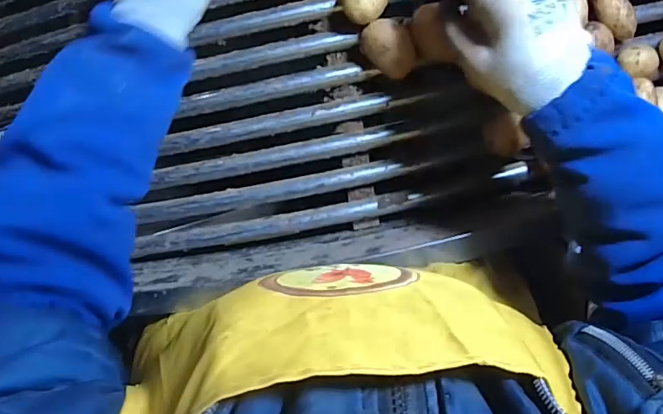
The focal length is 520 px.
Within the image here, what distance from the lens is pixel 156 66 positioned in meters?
0.31

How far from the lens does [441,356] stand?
0.598ft

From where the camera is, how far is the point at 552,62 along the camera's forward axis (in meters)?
0.29

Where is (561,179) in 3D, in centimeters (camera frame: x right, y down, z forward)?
(15.4, -1.2, 32.2)

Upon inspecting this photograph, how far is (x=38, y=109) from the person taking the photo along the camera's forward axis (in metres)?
0.28

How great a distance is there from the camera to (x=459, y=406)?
0.573ft

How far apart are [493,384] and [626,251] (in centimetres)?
16.7

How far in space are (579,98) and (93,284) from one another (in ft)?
1.06

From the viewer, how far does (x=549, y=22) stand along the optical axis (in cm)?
28.8

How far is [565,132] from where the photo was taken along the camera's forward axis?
0.29 metres

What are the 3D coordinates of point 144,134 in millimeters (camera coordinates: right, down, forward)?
(-122, -45, 319)

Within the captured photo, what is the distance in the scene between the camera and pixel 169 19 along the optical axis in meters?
0.32

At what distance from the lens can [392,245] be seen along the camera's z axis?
1.493 feet

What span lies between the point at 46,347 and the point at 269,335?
0.12 m

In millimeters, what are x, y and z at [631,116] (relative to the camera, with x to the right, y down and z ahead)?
(186, -45, 277)
